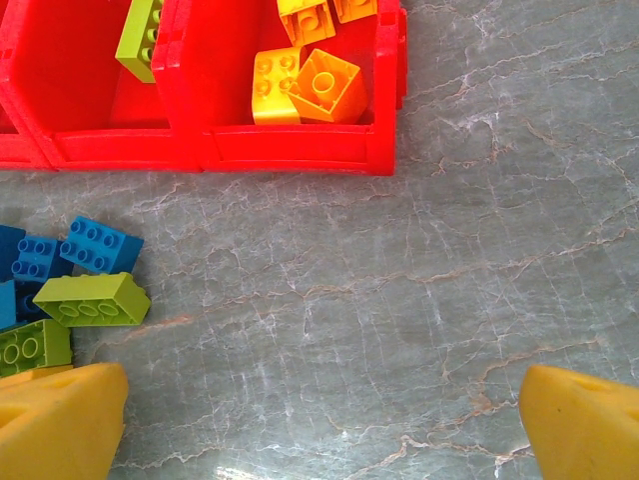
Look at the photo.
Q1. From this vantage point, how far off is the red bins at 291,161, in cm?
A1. Roughly 22.9 centimeters.

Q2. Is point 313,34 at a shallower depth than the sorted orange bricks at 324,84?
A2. No.

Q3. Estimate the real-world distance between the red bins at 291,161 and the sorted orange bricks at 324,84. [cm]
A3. Looks like 4.9 centimeters.

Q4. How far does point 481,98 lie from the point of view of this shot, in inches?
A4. 9.5 inches.

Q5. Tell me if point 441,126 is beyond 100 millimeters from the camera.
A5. Yes.

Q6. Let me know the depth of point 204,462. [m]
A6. Depth: 0.238 meters.

